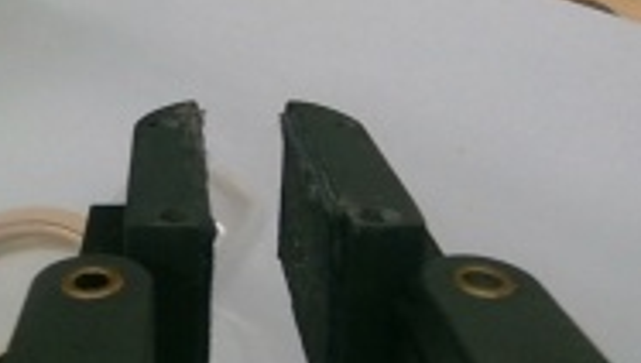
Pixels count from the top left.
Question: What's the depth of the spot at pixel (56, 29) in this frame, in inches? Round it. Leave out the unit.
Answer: 17

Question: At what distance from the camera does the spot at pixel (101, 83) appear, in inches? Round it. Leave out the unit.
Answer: 16

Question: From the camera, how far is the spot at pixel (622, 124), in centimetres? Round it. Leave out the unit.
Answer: 37

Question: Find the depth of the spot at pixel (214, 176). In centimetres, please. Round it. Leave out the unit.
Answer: 36

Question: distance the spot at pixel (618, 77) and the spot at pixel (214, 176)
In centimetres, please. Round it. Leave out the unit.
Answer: 20

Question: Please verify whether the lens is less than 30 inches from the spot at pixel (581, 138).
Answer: yes

